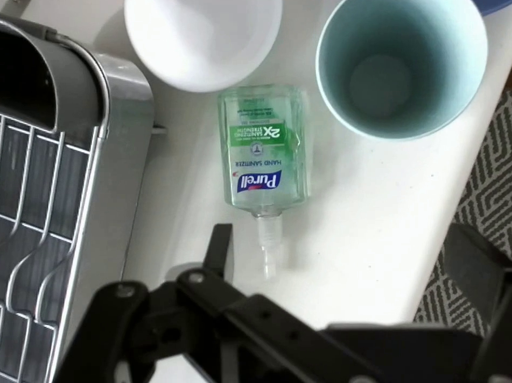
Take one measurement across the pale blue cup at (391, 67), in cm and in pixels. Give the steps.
Real size ≈ 8.7 cm
Edge pixels: (316, 67), (485, 67)
Apparent size = 485 - 316 = 169 px
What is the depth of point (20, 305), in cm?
36.8
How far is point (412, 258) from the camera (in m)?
0.35
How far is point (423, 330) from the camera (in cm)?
9.6
